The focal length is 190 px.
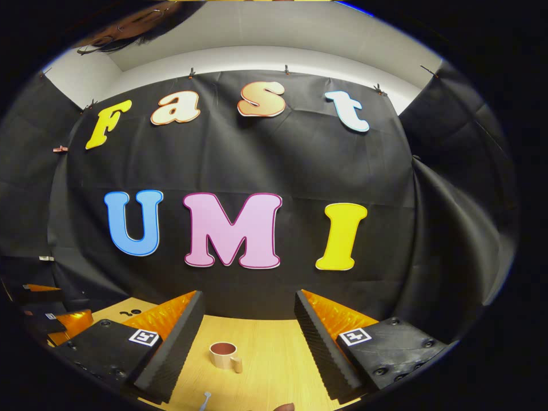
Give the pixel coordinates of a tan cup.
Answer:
(224, 354)

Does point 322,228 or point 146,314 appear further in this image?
point 322,228

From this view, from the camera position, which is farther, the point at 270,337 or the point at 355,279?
the point at 355,279

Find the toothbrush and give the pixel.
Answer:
[207,396]

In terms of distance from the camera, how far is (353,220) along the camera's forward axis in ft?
2.162

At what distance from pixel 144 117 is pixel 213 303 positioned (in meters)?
1.000

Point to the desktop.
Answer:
(276,354)

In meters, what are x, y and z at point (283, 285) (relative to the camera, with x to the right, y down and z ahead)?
(0.045, 0.342, 0.641)

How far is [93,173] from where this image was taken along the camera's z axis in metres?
0.537

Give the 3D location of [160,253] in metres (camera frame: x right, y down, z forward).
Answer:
(-0.442, 0.217, 0.602)

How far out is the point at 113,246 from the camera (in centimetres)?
56.3

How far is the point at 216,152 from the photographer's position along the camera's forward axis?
63.6 cm

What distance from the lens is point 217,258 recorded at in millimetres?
620

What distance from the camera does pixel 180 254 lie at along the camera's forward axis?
610 millimetres

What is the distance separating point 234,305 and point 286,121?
0.870 m

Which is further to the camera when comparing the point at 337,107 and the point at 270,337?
the point at 337,107

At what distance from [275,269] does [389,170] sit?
2.218ft

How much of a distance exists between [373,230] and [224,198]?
604 mm

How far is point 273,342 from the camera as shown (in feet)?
1.632

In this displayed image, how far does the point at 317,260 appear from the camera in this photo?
25.62 inches
